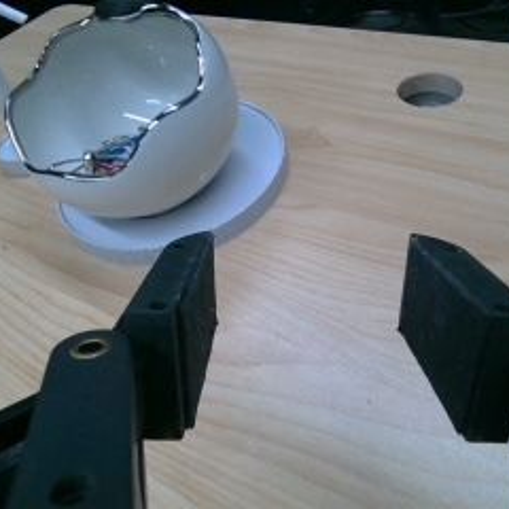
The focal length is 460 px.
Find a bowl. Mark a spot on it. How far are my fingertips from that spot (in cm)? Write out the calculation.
Where the fingertips would meet: at (309, 281), depth ≈ 11.2 cm
Bowl: at (121, 109), depth ≈ 32.1 cm
Ahead = object depth − fingertip depth = 32.1 − 11.2 = 20.9 cm
Right of the fingertips ≈ -11.4 cm
Down from the fingertips ≈ -10.8 cm
Distance = √(ahead² + right² + down²) = √(20.9² + (-11.4)² + (-10.8)²) = 26.1 cm
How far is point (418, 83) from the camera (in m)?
0.39
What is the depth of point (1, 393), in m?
0.25
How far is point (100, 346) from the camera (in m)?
0.07
